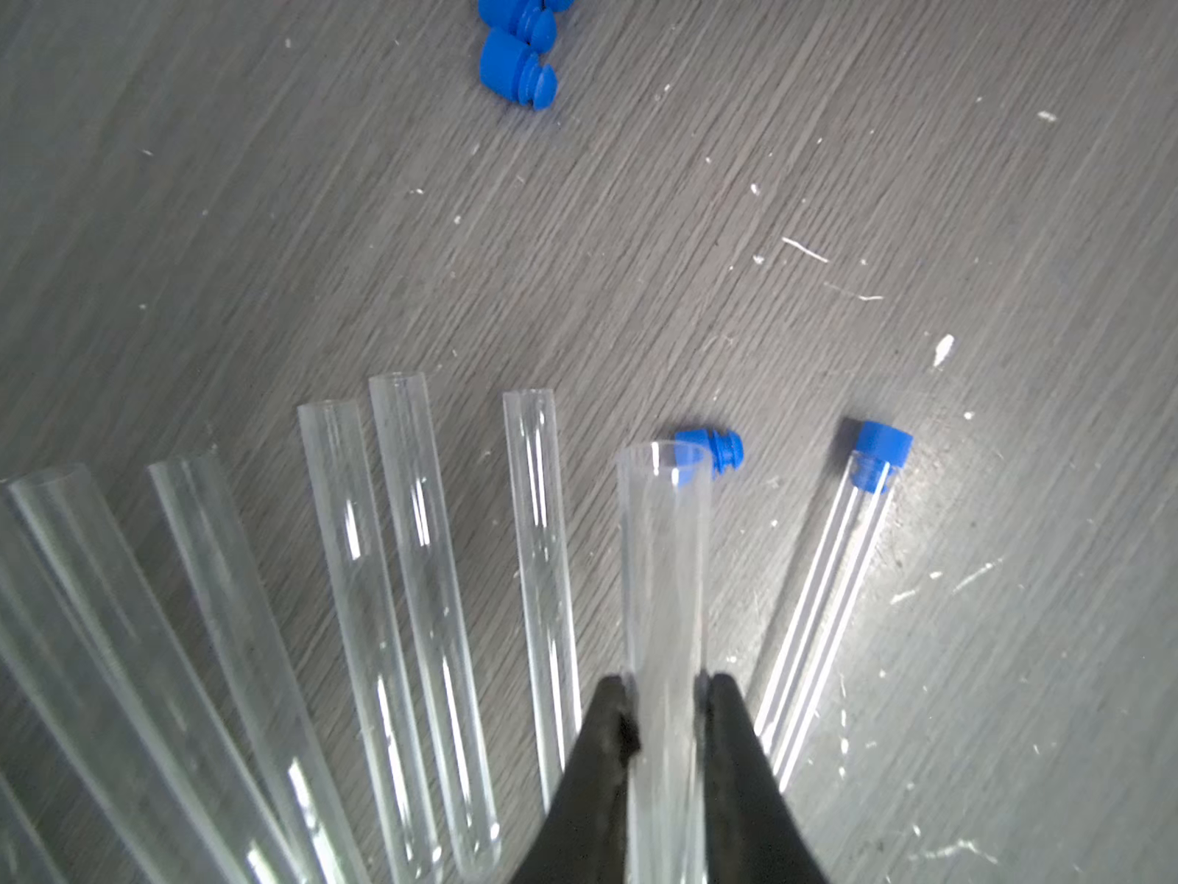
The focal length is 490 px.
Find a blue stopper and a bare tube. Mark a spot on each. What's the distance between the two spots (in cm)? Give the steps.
Blue stopper: pixel (514, 71), depth ≈ 14.4 cm
Bare tube: pixel (195, 495), depth ≈ 15.6 cm
Offset across the image ≈ 15.7 cm
Depth offset = 15.6 − 14.4 = 1.2 cm
Distance = √(offset across the image² + depth offset²) = √(15.7² + 1.2²) = 15.7 cm
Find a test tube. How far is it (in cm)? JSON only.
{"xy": [396, 391], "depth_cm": 15.8}
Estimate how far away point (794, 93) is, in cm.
16.1
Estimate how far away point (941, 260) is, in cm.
16.6
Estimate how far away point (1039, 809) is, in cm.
17.3
